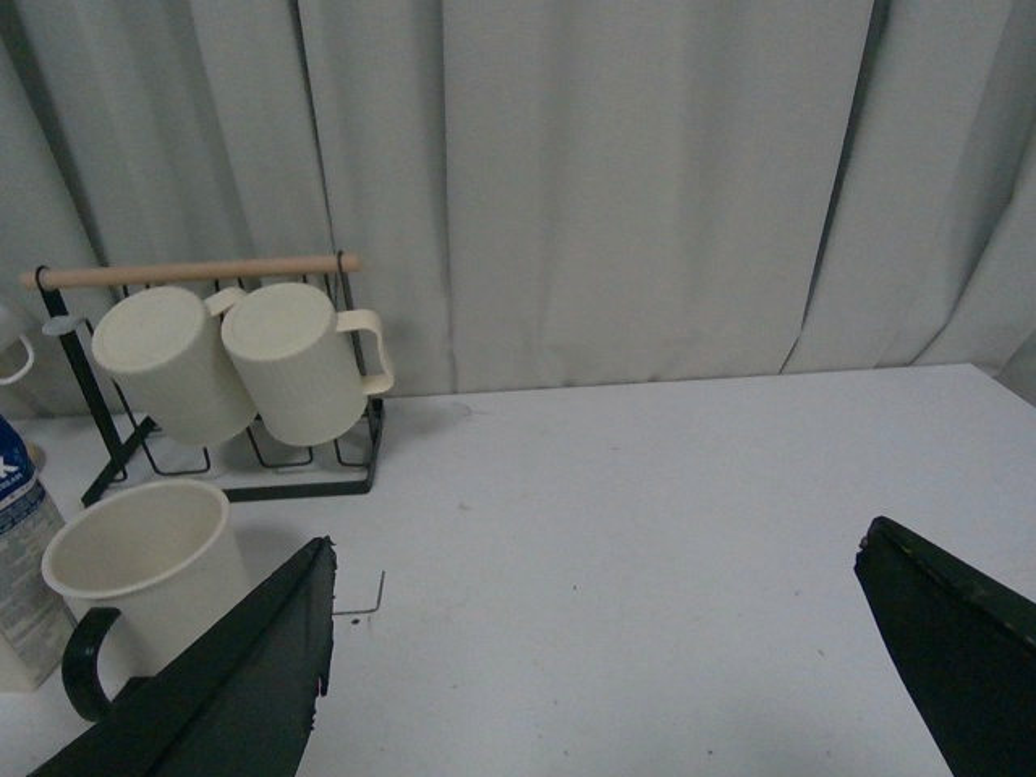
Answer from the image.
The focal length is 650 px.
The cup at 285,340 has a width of 4 inches.
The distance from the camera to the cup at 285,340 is 17 inches.
